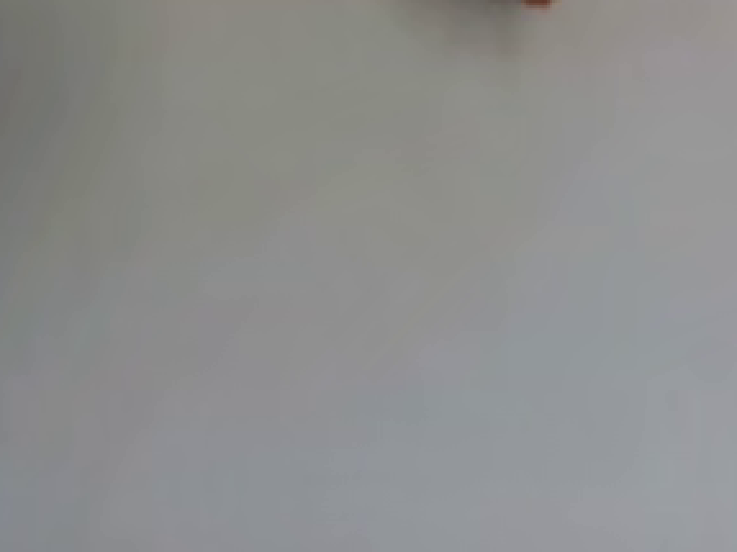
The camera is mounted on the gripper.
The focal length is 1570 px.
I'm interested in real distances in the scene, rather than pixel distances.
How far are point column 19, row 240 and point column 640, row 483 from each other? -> About 13.0 cm
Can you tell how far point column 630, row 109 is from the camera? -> About 31.2 cm
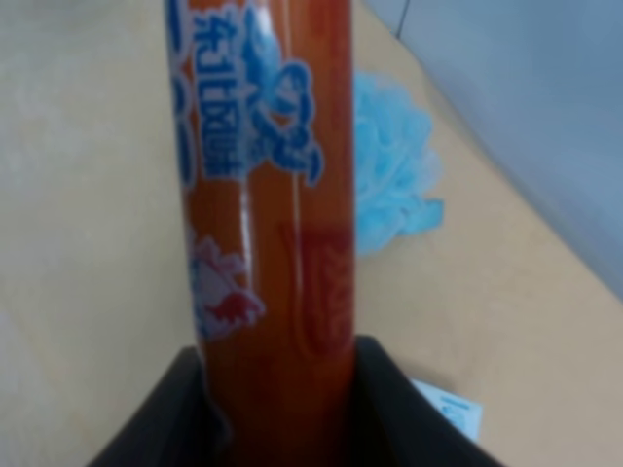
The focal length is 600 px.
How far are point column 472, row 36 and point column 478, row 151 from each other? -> About 9.9 cm
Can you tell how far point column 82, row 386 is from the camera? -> About 33.8 cm
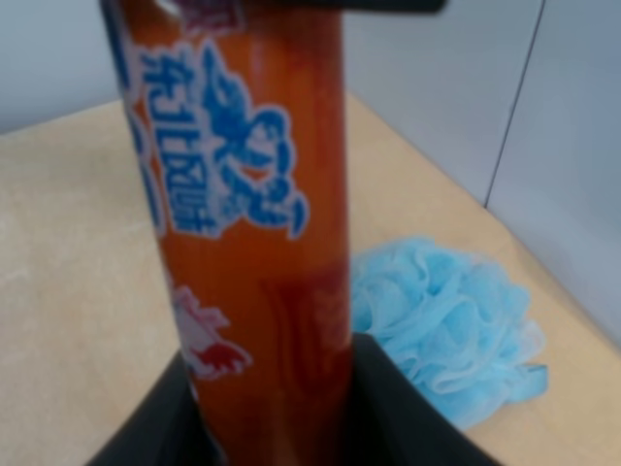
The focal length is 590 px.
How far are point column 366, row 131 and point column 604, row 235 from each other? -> About 27.3 cm
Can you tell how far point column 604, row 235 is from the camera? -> About 41.7 cm
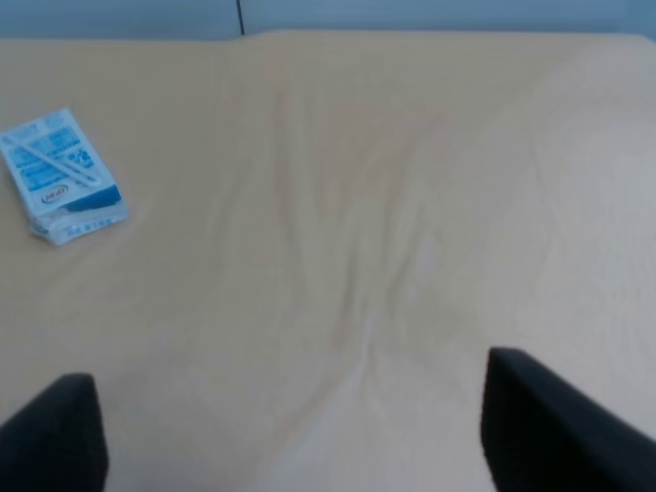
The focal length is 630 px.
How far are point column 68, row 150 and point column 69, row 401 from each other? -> About 41.6 cm
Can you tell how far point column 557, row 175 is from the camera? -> About 51.5 cm
